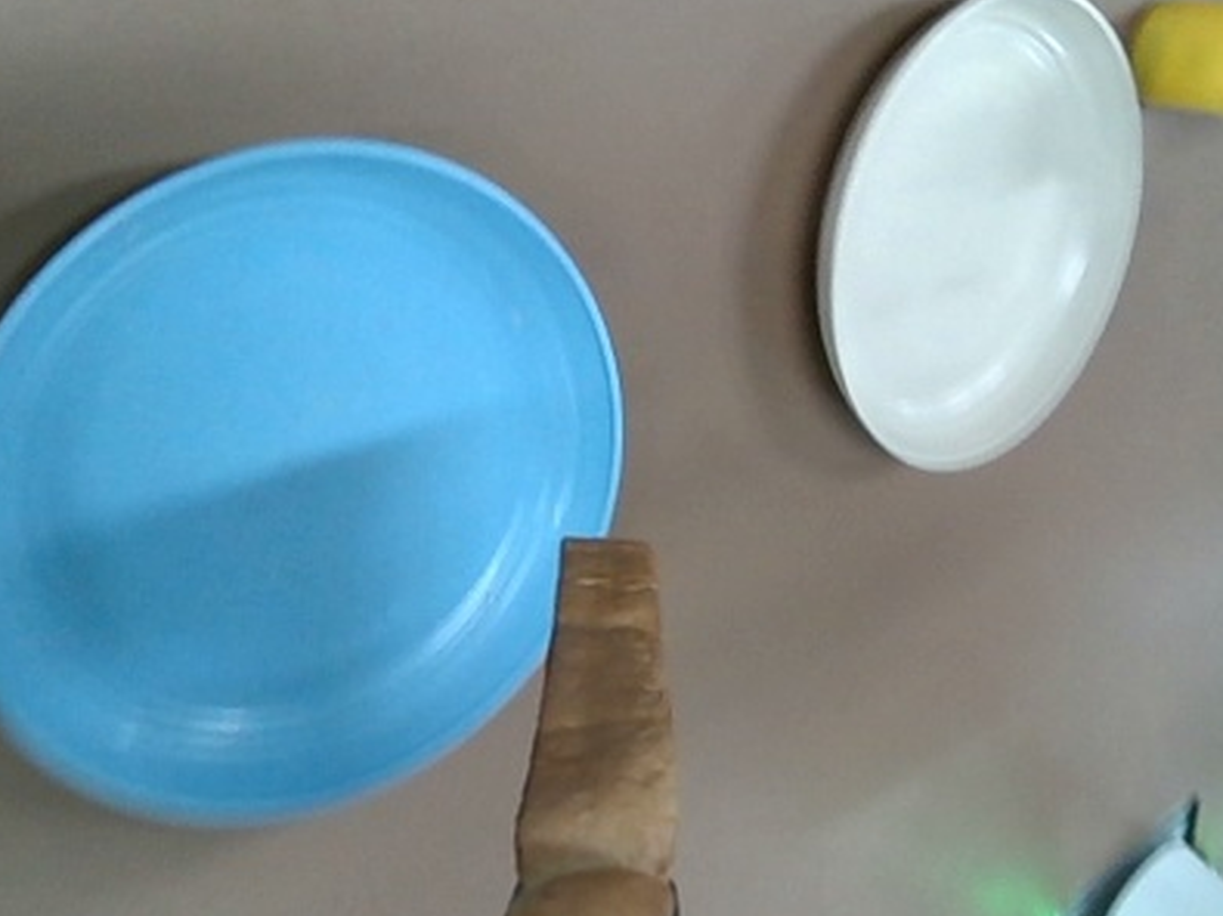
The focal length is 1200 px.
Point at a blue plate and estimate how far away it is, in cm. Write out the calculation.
Pixel: (277, 447)
Endpoints: (112, 802), (436, 154)
Size in pixels = sqrt((436 - 112)^2 + (802 - 154)^2) = 724 px
Physical size ≈ 20.3 cm
Depth = focal length * physical size / size in pixels = 1200 * 20.3 / 724 = 33.6 cm
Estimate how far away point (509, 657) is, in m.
0.41
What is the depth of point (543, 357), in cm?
39.2
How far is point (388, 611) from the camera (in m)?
0.39
